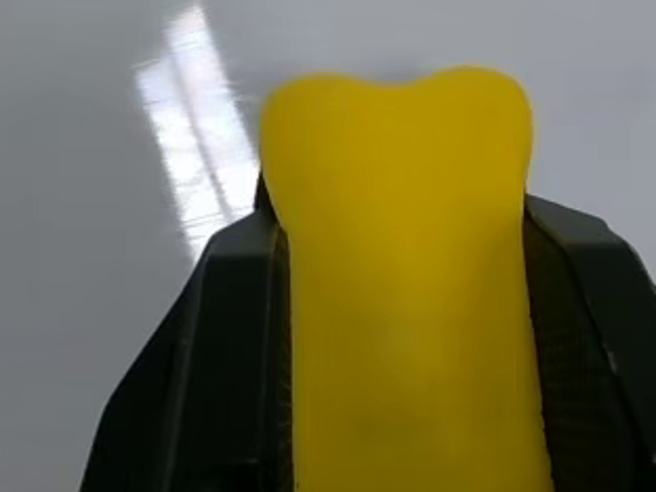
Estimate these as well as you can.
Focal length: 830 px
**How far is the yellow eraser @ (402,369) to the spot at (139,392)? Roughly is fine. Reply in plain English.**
Around 3 centimetres, point to point.

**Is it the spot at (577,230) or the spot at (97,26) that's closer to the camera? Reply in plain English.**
The nearer one is the spot at (577,230).

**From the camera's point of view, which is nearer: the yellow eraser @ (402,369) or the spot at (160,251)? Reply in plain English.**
That would be the yellow eraser @ (402,369).

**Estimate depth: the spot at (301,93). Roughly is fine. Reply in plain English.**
The camera is 10 centimetres from the spot at (301,93).

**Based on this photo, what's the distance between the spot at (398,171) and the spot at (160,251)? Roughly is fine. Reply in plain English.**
approx 3 centimetres

